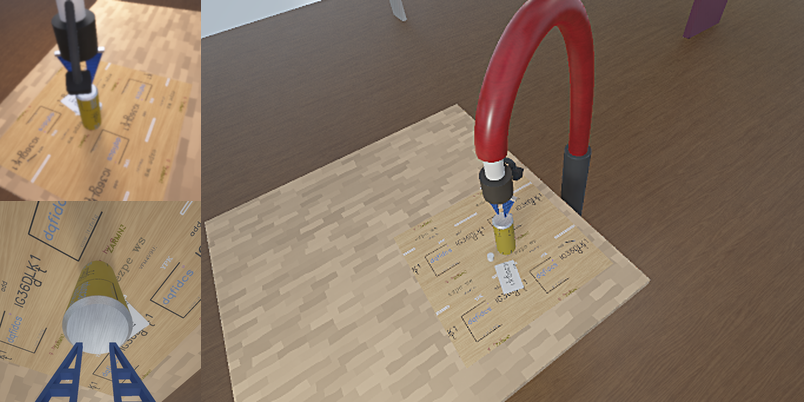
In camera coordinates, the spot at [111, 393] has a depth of 35.4 centimetres.
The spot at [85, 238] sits 20.1 centimetres from the camera.
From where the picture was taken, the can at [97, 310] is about 9.8 centimetres away.
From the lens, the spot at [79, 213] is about 18.8 centimetres away.
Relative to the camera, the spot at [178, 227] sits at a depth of 19.7 centimetres.
